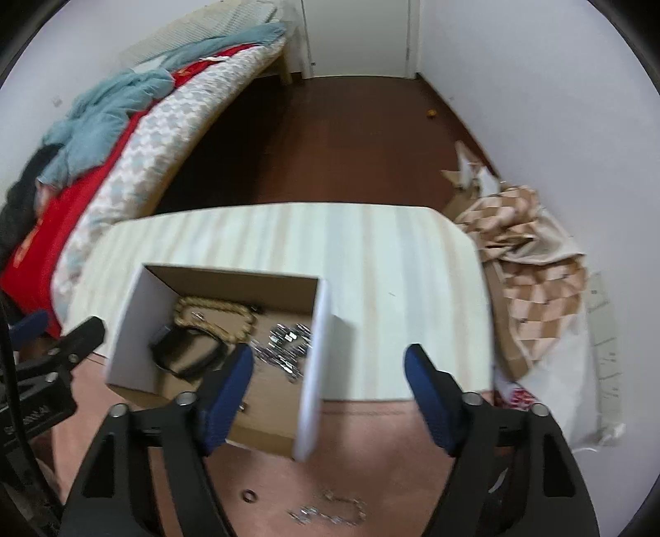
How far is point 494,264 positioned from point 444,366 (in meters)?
0.398

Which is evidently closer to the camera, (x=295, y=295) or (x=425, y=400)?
(x=425, y=400)

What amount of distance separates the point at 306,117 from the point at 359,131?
355 mm

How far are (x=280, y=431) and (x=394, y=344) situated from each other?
0.125m

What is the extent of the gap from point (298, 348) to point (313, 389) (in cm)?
7.9

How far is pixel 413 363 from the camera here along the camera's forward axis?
0.097 metres

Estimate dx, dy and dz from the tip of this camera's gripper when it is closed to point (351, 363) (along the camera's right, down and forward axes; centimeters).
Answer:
(1.9, 3.4, 8.1)

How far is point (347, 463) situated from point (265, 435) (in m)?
0.072

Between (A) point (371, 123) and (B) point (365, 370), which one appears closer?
(B) point (365, 370)

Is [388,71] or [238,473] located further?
[388,71]

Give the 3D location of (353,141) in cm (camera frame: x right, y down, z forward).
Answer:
(12.0, -66.5, 108.9)

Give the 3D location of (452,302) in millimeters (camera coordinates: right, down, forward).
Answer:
(118, 21, 222)

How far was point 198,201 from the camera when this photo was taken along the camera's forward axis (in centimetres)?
97.3

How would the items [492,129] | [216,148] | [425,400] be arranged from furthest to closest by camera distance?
[216,148], [492,129], [425,400]

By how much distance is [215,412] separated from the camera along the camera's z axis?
70 millimetres

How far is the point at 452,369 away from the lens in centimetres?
19.7

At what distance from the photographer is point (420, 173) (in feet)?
3.156

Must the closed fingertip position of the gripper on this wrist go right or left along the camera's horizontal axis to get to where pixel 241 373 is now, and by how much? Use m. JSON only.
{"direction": "left", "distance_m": 0.037}

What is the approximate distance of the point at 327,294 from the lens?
171mm

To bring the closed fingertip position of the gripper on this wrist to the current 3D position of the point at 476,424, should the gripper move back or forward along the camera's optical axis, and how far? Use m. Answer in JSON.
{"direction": "back", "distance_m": 0.072}

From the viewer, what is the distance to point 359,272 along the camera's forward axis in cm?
24.9

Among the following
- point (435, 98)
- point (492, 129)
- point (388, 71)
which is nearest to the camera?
point (492, 129)

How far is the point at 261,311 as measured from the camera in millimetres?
233

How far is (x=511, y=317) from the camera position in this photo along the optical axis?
44.9 cm

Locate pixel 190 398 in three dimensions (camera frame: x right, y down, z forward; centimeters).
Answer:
(-4.7, 4.0, 7.1)

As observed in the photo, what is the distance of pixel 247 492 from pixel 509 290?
0.606 meters

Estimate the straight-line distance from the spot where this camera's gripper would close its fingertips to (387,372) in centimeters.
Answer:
9.9
